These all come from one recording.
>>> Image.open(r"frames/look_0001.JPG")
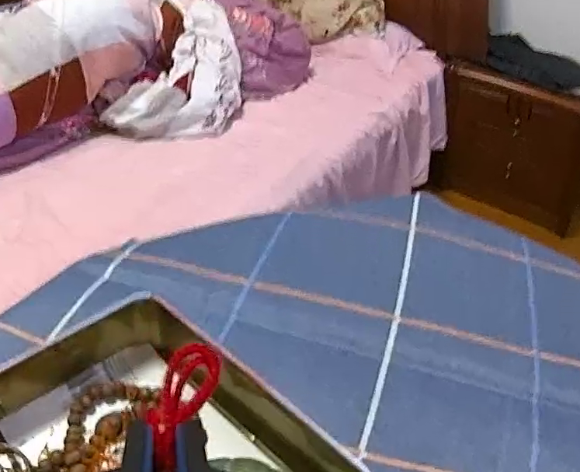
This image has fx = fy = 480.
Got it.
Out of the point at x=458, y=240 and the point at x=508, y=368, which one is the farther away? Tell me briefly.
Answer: That's the point at x=458, y=240.
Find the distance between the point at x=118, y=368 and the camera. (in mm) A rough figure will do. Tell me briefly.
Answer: Close to 227 millimeters.
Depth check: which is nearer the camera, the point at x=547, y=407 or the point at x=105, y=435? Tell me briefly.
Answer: The point at x=105, y=435, by the look of it.
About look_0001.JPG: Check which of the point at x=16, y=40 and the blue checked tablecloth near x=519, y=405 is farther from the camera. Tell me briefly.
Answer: The point at x=16, y=40, it's more distant.
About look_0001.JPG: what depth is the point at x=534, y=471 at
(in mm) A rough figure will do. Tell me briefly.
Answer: Depth: 194 millimeters.
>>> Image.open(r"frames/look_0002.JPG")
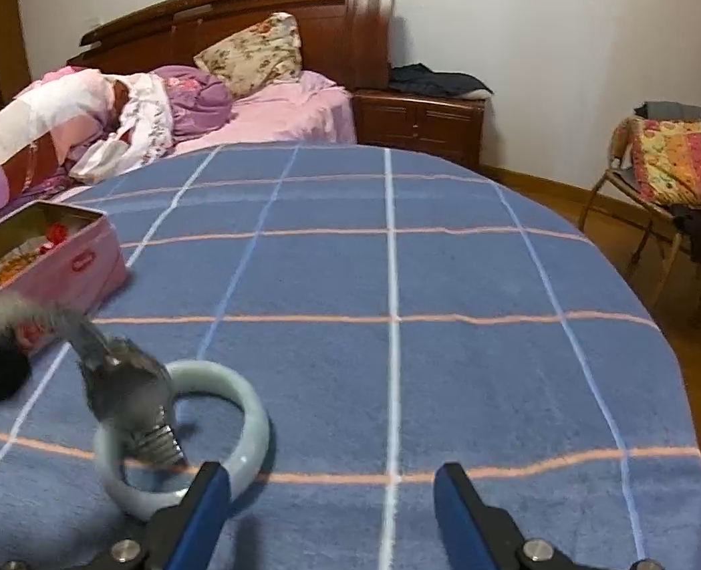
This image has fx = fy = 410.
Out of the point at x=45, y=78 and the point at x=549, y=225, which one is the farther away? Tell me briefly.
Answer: The point at x=45, y=78 is deeper.
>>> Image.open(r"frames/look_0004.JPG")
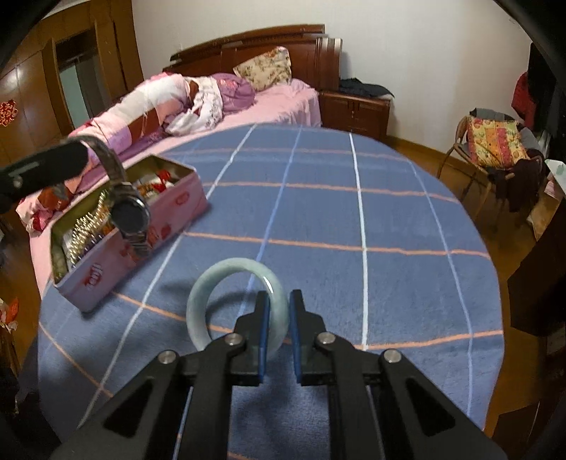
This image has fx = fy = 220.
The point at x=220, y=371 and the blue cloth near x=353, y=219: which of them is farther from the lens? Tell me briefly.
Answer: Probably the blue cloth near x=353, y=219.
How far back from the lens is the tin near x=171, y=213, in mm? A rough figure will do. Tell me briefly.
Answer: Roughly 205 millimeters.
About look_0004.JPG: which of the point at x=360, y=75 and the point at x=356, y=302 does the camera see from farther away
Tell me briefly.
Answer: Probably the point at x=360, y=75.
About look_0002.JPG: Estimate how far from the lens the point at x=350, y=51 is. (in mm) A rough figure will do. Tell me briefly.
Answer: 1586 millimeters, roughly.
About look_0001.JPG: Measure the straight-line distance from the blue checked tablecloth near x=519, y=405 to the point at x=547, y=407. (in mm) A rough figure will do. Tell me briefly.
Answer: Roughly 18 millimeters.
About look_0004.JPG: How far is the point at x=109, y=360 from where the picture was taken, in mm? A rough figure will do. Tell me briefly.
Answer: I'd say 122 millimeters.
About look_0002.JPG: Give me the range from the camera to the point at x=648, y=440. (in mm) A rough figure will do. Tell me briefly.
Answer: About 127 millimeters.
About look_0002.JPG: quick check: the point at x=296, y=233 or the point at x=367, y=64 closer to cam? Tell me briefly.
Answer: It looks like the point at x=296, y=233 is nearer.
